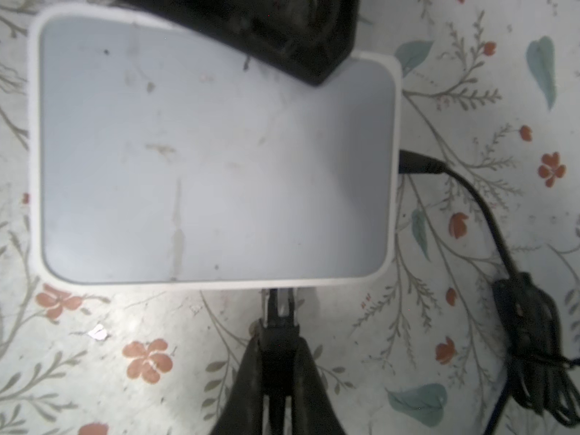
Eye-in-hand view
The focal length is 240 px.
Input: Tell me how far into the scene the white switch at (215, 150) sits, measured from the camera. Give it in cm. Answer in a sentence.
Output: Measured from the camera, the white switch at (215, 150) is 7.1 cm away.
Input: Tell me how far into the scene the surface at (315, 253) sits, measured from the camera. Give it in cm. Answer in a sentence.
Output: Measured from the camera, the surface at (315, 253) is 7.9 cm away.
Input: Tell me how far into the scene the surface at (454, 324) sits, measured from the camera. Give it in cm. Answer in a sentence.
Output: Measured from the camera, the surface at (454, 324) is 12.1 cm away.
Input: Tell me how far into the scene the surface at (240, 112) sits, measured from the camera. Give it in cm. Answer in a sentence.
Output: Measured from the camera, the surface at (240, 112) is 7.1 cm away.
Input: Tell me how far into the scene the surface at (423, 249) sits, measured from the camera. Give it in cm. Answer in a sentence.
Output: Measured from the camera, the surface at (423, 249) is 11.4 cm away.
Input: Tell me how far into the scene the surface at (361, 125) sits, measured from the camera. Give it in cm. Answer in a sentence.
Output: Measured from the camera, the surface at (361, 125) is 8.1 cm away.
